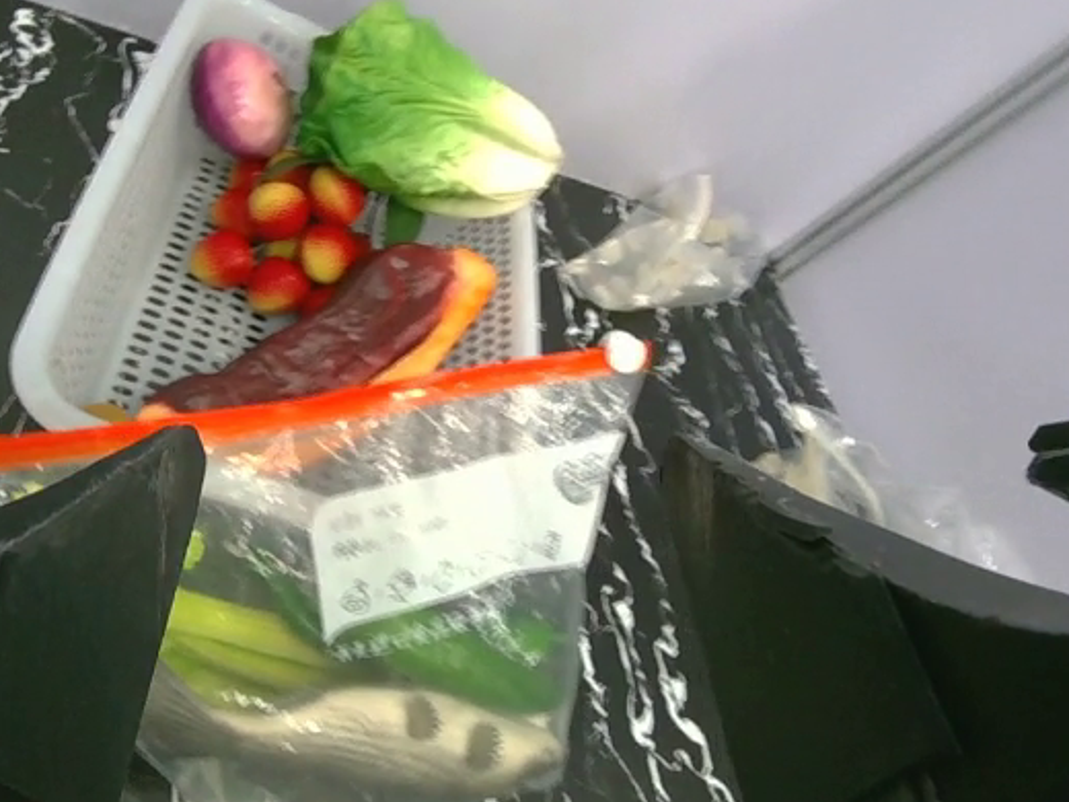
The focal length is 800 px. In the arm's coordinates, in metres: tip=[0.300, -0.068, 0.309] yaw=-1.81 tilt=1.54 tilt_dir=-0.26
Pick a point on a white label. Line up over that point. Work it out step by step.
White label: at (418, 543)
Going straight down, the gripper lands at: (80, 747)
Gap right in the image ≈ 0.083 m
Gap up in the image ≈ 0.058 m
Image right, in the arm's axes = (cos(yaw), sin(yaw)) = (cos(-1.81), sin(-1.81)) = (-0.237, -0.972)
Image up, in the arm's axes = (-sin(yaw), cos(yaw)) = (0.972, -0.237)
Move = gap right × image right + gap up × image up = 0.083 × (-0.237, -0.972) + 0.058 × (0.972, -0.237) = (0.037, -0.094) m
Goal = tip + move = (0.300, -0.068) + (0.037, -0.094) = (0.337, -0.162) m
Distance to move = √(0.037² + (-0.094)²) = 0.101 m
Lined up to begin with (within 0.02 m)? 0.101 ≥ 0.02, so no
